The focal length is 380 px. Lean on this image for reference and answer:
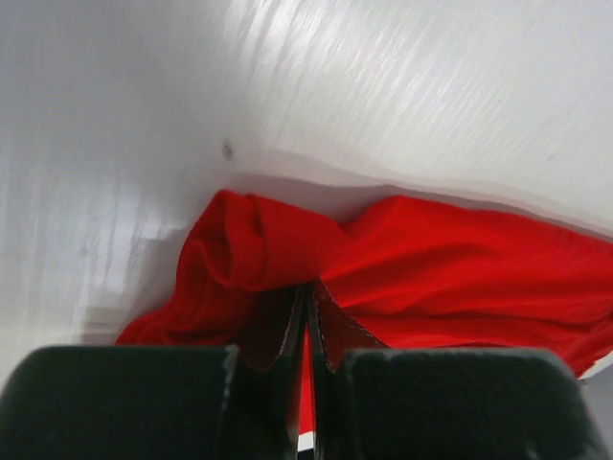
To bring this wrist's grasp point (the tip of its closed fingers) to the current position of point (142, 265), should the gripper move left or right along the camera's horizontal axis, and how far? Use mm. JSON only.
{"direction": "left", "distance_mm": 51}

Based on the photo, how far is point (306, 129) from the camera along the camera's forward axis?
0.341 ft

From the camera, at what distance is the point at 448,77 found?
0.354 feet

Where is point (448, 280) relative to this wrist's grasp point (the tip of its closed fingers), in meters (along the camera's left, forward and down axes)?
(-0.066, 0.022, 0.003)

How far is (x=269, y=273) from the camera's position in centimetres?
12.2

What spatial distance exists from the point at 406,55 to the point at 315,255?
0.219ft

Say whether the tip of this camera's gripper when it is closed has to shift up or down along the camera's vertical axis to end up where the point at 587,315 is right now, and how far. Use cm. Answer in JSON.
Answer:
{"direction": "down", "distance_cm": 4.3}

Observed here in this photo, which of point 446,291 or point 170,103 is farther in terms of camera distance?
point 446,291

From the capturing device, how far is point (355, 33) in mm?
90

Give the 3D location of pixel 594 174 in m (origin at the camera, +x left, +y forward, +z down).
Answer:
(-0.136, 0.177, -0.029)

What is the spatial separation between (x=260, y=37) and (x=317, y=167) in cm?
4.1

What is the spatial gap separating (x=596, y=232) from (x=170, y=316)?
0.244 metres

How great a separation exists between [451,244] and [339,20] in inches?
4.22

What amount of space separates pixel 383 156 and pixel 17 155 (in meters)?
0.097

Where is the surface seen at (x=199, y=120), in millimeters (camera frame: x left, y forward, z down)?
(27, 91, -28)

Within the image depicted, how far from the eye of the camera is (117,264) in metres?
0.114

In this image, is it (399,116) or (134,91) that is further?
(399,116)

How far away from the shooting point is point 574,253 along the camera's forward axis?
208 millimetres

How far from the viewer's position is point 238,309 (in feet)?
0.447

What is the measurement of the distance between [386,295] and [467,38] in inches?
3.94

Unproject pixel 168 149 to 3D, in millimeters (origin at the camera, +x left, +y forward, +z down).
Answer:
(35, 94, -22)

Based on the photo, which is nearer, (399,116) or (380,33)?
(380,33)

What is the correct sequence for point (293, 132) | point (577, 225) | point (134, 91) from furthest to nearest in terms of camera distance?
point (577, 225) → point (293, 132) → point (134, 91)

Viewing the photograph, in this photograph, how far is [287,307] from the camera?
0.103 meters

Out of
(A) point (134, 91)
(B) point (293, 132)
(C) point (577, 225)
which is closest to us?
(A) point (134, 91)

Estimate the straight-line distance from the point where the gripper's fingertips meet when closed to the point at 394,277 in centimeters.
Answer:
3.8

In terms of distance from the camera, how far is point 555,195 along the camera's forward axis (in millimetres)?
178
